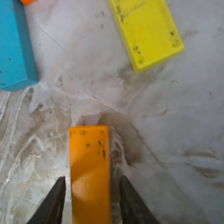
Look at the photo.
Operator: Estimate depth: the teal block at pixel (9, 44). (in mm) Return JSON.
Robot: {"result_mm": 88}
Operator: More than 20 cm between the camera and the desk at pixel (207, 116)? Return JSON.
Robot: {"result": false}
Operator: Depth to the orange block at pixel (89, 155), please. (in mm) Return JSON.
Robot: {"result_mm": 82}
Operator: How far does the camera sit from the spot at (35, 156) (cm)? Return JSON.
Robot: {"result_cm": 10.4}
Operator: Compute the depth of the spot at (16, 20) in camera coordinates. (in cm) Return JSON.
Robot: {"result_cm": 8.9}
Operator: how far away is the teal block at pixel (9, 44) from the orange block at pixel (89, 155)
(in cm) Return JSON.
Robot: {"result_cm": 10.2}
